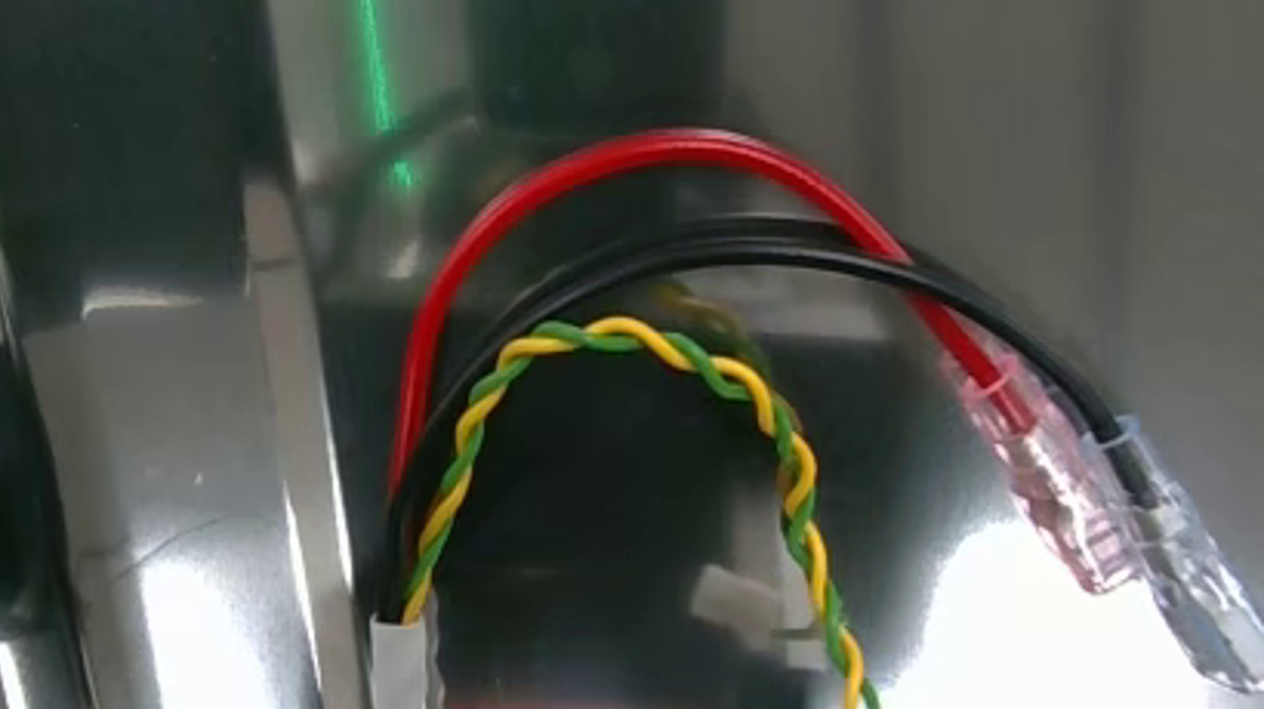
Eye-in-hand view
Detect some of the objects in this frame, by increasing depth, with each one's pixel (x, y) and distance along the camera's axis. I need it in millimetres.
red wire: [701, 149]; 97 mm
black wire: [778, 241]; 98 mm

